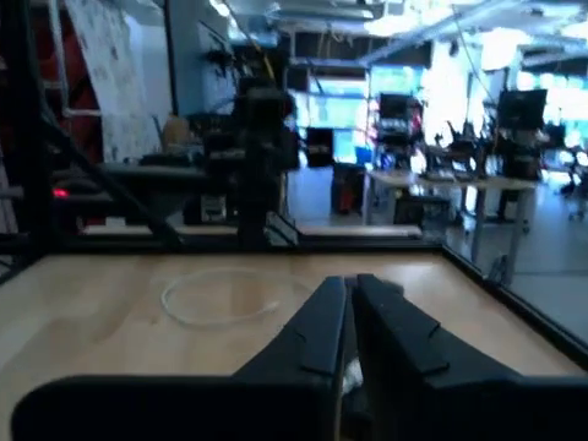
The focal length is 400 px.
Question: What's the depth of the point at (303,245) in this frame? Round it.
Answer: Its depth is about 0.73 m.

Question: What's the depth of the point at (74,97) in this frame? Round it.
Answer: Its depth is about 2.06 m.

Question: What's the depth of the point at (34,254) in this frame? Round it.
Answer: Its depth is about 0.69 m.

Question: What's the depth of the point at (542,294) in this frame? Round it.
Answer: Its depth is about 2.81 m.

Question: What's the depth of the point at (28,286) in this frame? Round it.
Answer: Its depth is about 0.58 m.

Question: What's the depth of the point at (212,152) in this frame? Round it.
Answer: Its depth is about 0.55 m.

